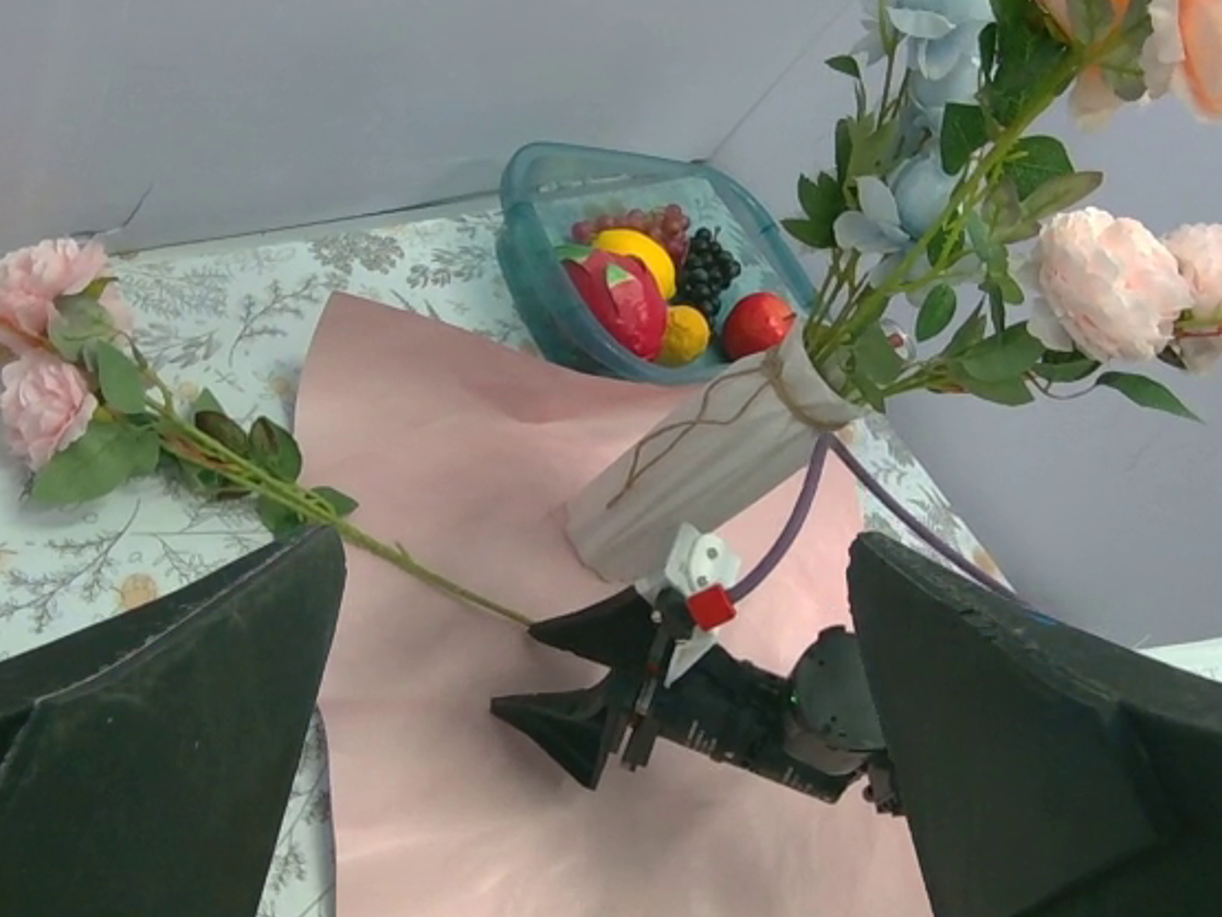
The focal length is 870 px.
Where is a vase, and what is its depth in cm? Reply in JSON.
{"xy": [741, 434], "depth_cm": 52.2}
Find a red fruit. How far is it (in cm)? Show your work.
Position in the image: (757, 324)
Edge pixels: (727, 354), (781, 299)
Size in pixels = √((781 − 727)² + (354 − 299)²) = 77 px
Actual size ≈ 7.7 cm
Distance from the camera = focal length × actual size ÷ size in pixels = 870 × 7.7 ÷ 77 = 87.0 cm
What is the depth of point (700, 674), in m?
0.472
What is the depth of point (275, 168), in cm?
58.9
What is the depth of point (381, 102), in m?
0.603
